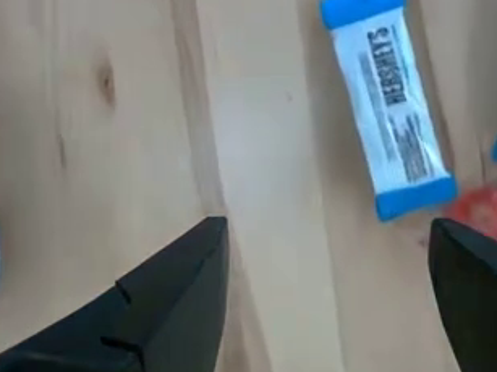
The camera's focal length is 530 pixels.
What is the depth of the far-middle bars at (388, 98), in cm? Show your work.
Real size ≈ 2.9 cm
Opposite edges: (352, 109), (422, 89)
Apparent size = √((422 - 352)² + (109 - 89)²) = 73 px
Depth = focal length × real size / apparent size = 530 × 2.9 / 73 = 21.1 cm
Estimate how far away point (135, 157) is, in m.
0.243
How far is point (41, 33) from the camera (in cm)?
24.5
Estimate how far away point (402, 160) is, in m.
0.213
